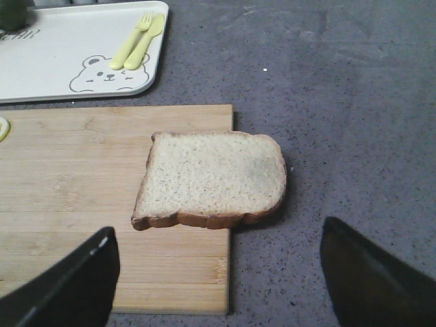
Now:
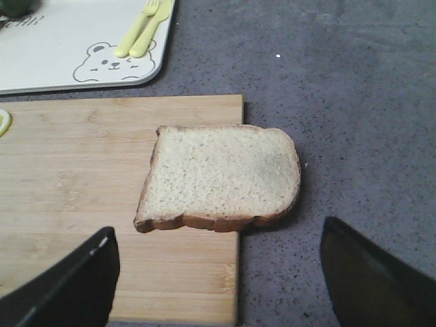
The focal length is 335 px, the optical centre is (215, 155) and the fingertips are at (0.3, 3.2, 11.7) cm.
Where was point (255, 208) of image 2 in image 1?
[245, 206]
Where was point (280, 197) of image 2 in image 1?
[268, 196]
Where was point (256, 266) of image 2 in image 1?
[246, 260]
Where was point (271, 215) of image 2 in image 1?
[260, 212]
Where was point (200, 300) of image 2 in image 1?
[194, 290]
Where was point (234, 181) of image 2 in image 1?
[225, 182]
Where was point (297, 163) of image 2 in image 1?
[283, 166]
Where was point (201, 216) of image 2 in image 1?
[195, 213]
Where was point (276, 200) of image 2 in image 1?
[264, 199]
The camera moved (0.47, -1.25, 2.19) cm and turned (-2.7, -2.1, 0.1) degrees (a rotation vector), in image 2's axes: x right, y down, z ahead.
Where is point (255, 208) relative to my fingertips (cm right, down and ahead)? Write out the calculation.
In image 1: (245, 206)
Lens distortion: small
Corrected for the turn = (245, 206) rotated by (2.7, 2.1, -0.1) degrees = (257, 190)
Parallax in y = 190 - 208 = -18 px
Pixels from centre = 190 - 155 = 35 px
Depth = (focal length · move down - pixels from centre · move ahead) / parallax = (335 · (-1.25) - 35 · 2.19) / (-18) = (-418.75 - 76.65) / (-18) = -495.4 / (-18) = 27.5 cm
Right of the camera = (x - centre x) · depth / focal length = (255 - 215) · 27.5 / 335 = 3.3 cm
Down from the camera = (y - centre y) · depth / focal length = (208 - 155) · 27.5 / 335 = 4.4 cm
From the fingertips = (right, down, depth) - fingertips = (3.3, 4.4, 27.5) - (0.3, 3.2, 11.7) = (3.0, 1.2, 15.8) cm
Is that point where the fingertips would close? no
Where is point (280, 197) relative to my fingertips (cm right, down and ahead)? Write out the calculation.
In image 1: (268, 196)
Lens distortion: small
Corrected for the turn = (268, 196) rotated by (2.7, 2.1, -0.1) degrees = (280, 180)
Parallax in y = 180 - 197 = -17 px
Pixels from centre = 180 - 155 = 25 px
Depth = (focal length · move down - pixels from centre · move ahead) / parallax = (335 · (-1.25) - 25 · 2.19) / (-17) = (-418.75 - 54.75) / (-17) = -473.5 / (-17) = 27.9 cm
Right of the camera = (x - centre x) · depth / focal length = (280 - 215) · 27.9 / 335 = 5.4 cm
Down from the camera = (y - centre y) · depth / focal length = (197 - 155) · 27.9 / 335 = 3.5 cm
From the fingertips = (right, down, depth) - fingertips = (5.4, 3.5, 27.9) - (0.3, 3.2, 11.7) = (5.1, 0.3, 16.2) cm
Is that point where the fingertips would close? no
